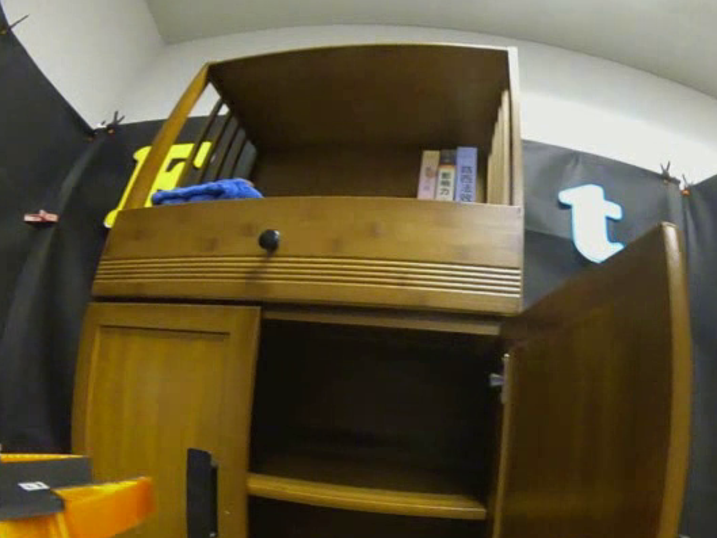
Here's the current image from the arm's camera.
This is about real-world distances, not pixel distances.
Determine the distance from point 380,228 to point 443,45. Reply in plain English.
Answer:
approx 19.5 inches
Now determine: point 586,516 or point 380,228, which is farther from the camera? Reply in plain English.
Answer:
Point 380,228 is farther.
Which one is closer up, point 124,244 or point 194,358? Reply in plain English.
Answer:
Point 194,358 is nearer the lens.
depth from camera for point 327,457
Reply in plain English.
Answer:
25.1 inches, roughly.
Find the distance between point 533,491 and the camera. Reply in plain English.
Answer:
Roughly 10.4 inches.
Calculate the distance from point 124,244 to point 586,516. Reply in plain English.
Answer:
My estimate is 25.2 inches.
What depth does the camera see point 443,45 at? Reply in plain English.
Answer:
28.3 inches.
